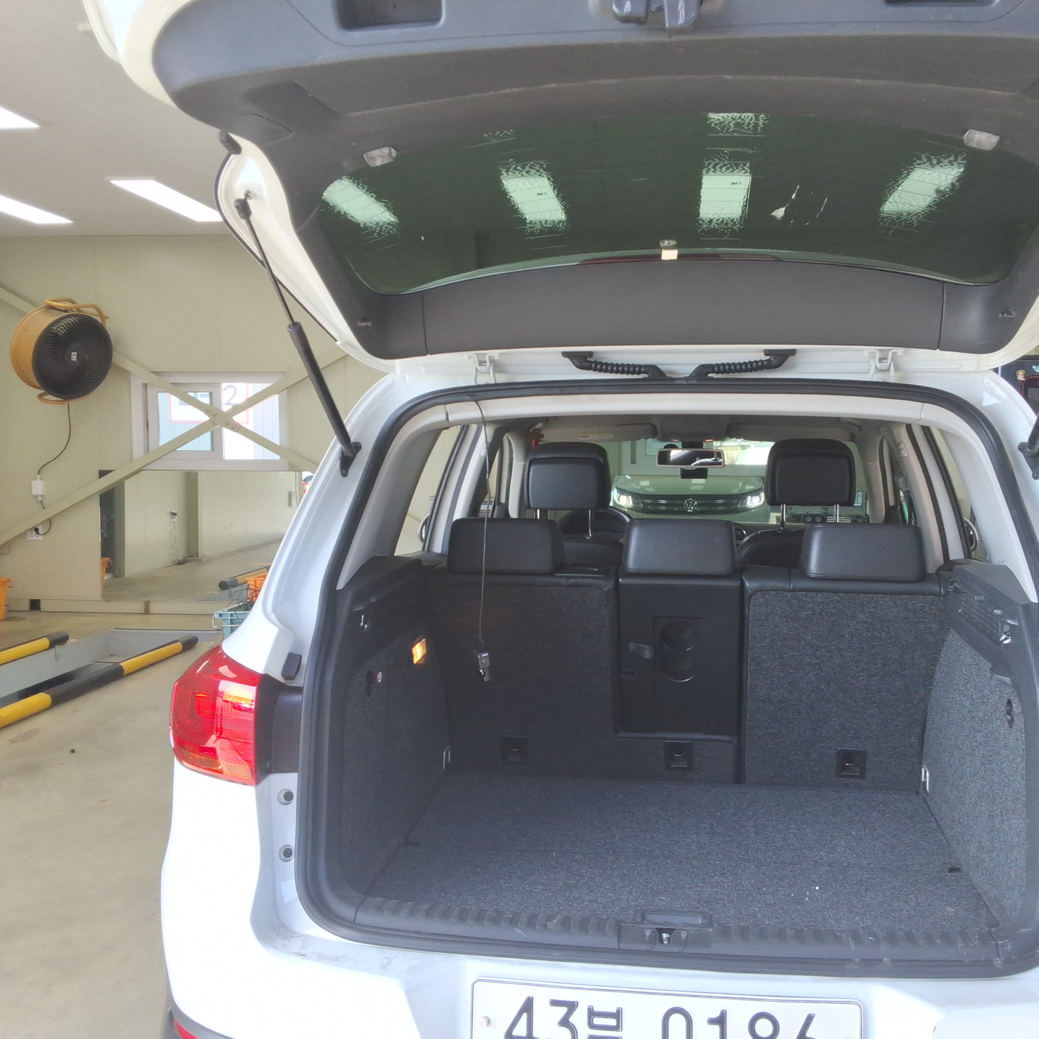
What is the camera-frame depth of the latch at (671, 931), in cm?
160.3
